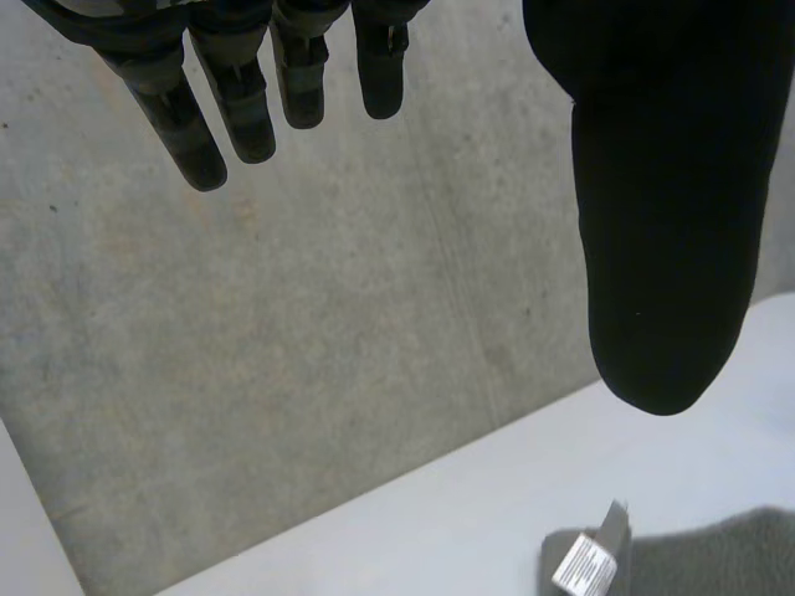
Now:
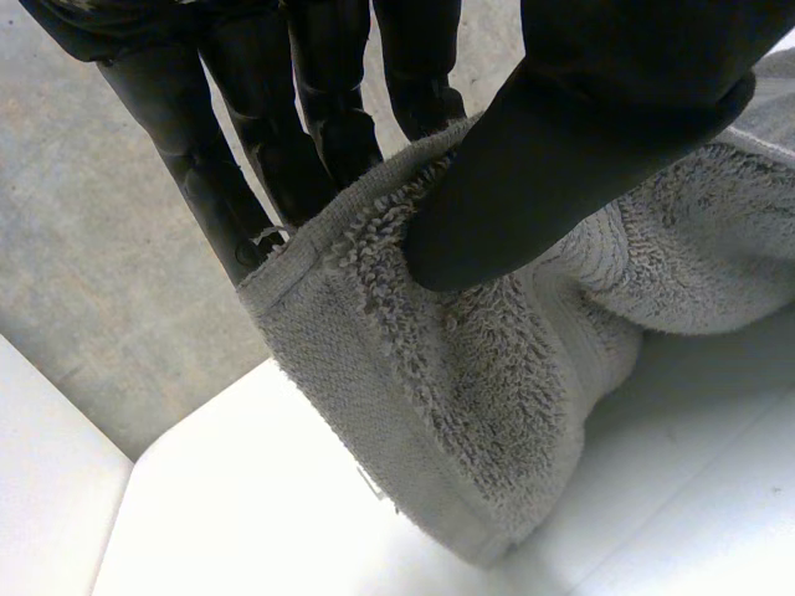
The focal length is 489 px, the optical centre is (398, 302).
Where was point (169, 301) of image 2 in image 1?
[202, 453]
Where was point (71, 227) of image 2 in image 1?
[132, 362]
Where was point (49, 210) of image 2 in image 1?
[117, 341]
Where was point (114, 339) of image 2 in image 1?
[133, 483]
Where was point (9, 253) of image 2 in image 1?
[62, 376]
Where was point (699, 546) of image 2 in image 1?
out of view
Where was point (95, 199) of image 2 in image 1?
[165, 339]
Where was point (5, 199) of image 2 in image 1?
[80, 323]
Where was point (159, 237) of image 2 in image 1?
[214, 387]
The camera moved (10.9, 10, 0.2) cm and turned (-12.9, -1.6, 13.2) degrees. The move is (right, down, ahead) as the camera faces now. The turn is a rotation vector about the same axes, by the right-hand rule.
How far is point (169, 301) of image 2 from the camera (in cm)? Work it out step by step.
In image 1: (202, 453)
Lens distortion: small
Corrected for the turn = (202, 453) rotated by (12.9, 1.6, -13.2) degrees = (252, 375)
Parallax in x = 252 - 169 = 83 px
Pixels from centre = 252 - 398 = -146 px
Depth = (focal length * move right - pixels from centre * move ahead) / parallax = (489 * 10.9 - (-146) * 0.2) / 83 = (5330.1 - (-29.2)) / 83 = 5359.3 / 83 = 64.6 cm
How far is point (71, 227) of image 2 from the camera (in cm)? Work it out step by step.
In image 1: (132, 362)
Lens distortion: small
Corrected for the turn = (132, 362) rotated by (12.9, 1.6, -13.2) degrees = (161, 308)
Parallax in x = 161 - 71 = 90 px
Pixels from centre = 161 - 398 = -237 px
Depth = (focal length * move right - pixels from centre * move ahead) / parallax = (489 * 10.9 - (-237) * 0.2) / 90 = (5330.1 - (-47.4)) / 90 = 5377.5 / 90 = 59.8 cm
